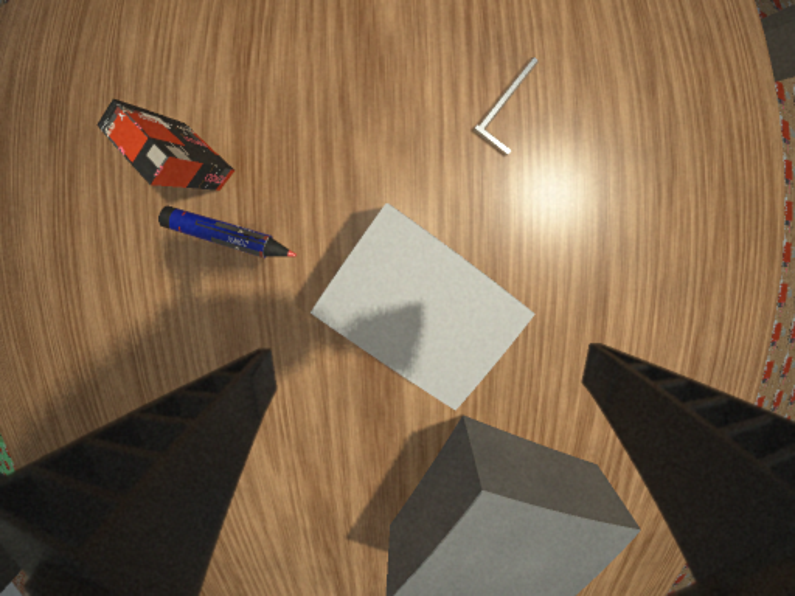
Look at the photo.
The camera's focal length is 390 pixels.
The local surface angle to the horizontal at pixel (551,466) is 90 deg.
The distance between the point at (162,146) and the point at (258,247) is 92 millimetres.
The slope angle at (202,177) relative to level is 90 deg.
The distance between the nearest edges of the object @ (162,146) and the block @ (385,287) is 104 millimetres.
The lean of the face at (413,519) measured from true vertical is 0 deg.
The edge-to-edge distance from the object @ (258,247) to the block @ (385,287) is 31 millimetres.
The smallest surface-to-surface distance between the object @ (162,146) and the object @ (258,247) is 19 millimetres.
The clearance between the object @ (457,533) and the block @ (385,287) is 36 millimetres.
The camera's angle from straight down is 12 deg.
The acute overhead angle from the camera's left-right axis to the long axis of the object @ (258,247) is 17 deg.
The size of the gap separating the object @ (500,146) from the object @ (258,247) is 140 millimetres.
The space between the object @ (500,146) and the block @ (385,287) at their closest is 71 millimetres.
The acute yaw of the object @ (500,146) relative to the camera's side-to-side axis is 54 deg.
